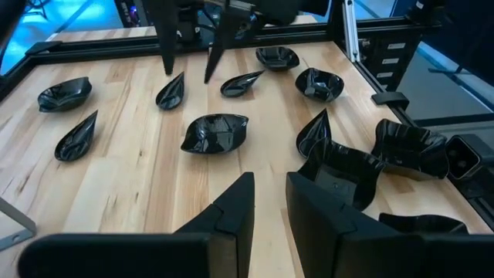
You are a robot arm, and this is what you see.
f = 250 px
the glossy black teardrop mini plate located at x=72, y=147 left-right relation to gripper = left
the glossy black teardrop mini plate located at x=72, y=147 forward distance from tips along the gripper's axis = 252 millimetres
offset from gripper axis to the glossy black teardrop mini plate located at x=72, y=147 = 277 millimetres to the left and 82 millimetres down
